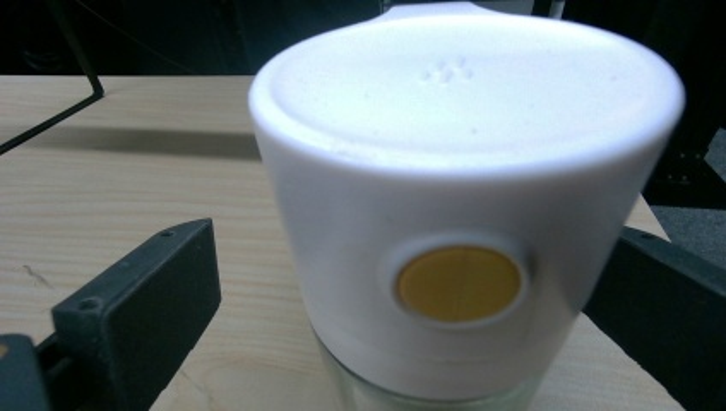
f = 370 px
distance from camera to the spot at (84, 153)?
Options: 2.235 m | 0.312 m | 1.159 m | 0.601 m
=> 0.312 m
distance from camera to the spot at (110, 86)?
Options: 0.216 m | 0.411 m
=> 0.411 m
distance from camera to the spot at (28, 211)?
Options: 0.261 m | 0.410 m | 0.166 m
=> 0.261 m
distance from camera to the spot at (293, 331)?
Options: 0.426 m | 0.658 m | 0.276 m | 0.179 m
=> 0.179 m
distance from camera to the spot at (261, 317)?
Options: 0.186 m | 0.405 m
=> 0.186 m
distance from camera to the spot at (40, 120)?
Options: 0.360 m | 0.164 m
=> 0.360 m
